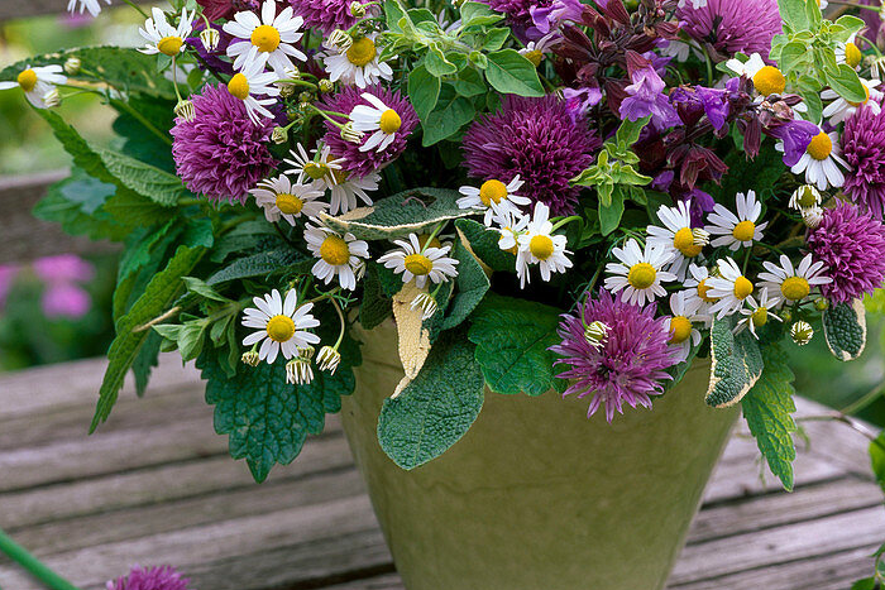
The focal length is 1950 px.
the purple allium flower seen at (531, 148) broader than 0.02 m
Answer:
yes
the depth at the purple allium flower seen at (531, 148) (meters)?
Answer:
0.577
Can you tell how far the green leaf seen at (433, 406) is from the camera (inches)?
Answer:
23.1
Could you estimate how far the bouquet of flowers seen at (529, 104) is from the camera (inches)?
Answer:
23.1
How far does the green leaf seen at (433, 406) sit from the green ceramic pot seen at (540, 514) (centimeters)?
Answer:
7.5
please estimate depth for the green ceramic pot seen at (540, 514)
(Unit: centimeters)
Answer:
64.1
